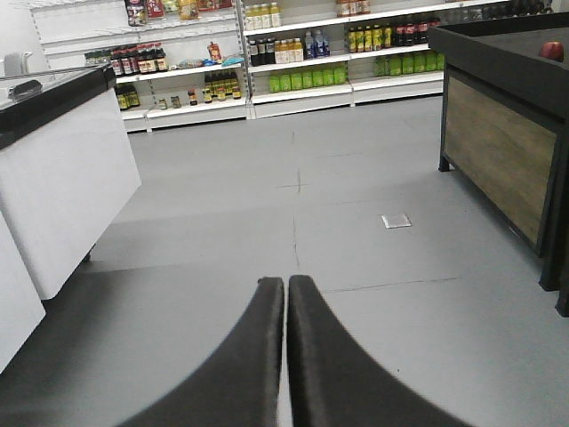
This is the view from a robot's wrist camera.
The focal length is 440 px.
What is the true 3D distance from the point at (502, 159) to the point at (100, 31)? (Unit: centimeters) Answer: About 367 centimeters, straight-line.
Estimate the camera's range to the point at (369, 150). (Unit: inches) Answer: Looks like 113 inches.
